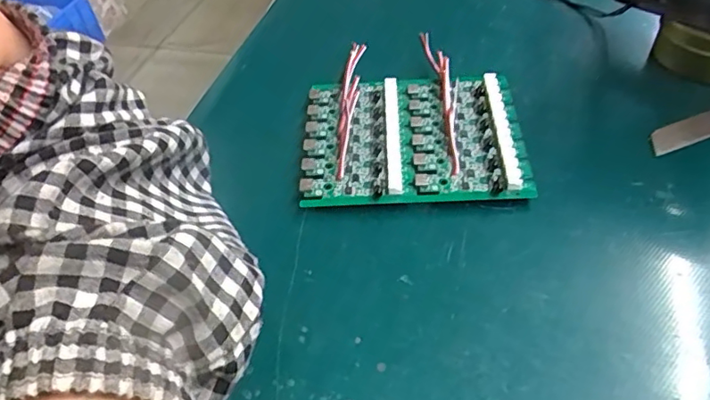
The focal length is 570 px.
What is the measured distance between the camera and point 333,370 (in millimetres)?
250

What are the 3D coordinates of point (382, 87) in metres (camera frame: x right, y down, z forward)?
(0.017, -0.072, 0.360)

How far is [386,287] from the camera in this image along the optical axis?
10.81 inches

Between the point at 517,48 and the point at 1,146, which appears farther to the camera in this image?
the point at 517,48

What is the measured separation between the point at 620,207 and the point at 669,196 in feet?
0.10

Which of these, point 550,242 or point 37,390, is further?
point 550,242

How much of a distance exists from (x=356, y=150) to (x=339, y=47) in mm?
103

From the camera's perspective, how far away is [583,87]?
0.37 metres

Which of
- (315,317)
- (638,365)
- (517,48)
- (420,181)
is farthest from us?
(517,48)

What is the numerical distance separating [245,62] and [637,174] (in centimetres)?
26.0

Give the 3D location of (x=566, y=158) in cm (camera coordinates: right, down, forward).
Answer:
(12.0, -2.3, 32.0)

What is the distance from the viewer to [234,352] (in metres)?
0.21

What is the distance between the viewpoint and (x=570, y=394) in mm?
231

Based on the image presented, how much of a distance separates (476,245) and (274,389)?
0.12m

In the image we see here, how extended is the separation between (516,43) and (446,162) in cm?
14.5

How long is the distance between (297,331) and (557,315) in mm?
119

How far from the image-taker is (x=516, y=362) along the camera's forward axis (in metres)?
0.24

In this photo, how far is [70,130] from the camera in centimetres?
25.2

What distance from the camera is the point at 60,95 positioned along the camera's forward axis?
252 mm

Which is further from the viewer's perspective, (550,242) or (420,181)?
(420,181)

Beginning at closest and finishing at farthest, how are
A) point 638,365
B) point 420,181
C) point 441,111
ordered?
point 638,365 < point 420,181 < point 441,111

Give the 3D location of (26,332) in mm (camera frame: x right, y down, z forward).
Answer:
(-98, 40, 170)

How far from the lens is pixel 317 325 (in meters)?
0.27
